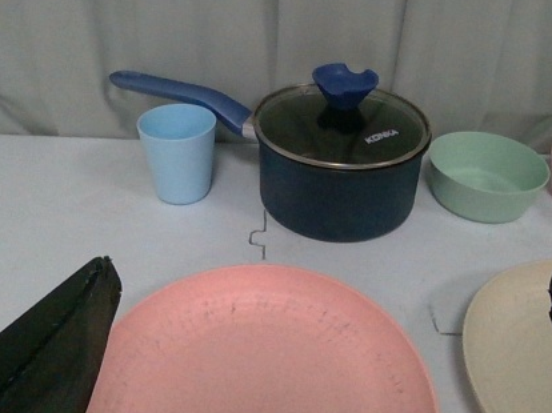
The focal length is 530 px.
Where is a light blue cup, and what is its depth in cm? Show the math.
Pixel: (172, 169)
Edge pixels: (176, 104), (176, 203)
Apparent span = 203 - 104 = 99 px
True span ≈ 10.3 cm
Depth = focal length · true span / apparent span = 530 · 10.3 / 99 = 55.1 cm
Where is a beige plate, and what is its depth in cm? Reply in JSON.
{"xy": [495, 336], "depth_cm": 39.7}
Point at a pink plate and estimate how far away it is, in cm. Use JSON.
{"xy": [246, 363], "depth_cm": 38.2}
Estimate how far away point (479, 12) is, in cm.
52.9
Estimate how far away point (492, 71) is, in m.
0.570
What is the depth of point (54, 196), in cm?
55.9
